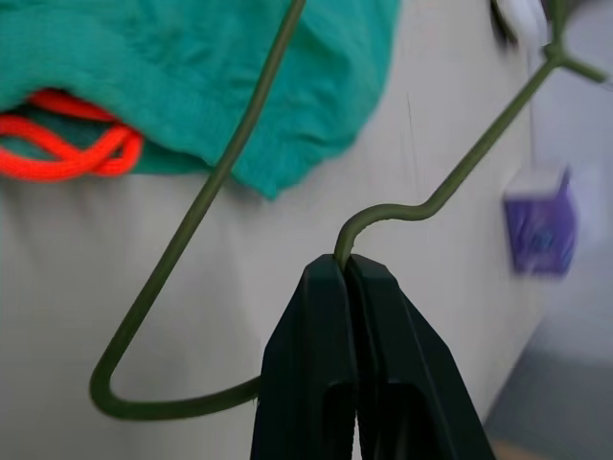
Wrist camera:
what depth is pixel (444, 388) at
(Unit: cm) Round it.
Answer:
6 cm
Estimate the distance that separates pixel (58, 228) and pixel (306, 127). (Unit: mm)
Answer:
115 mm
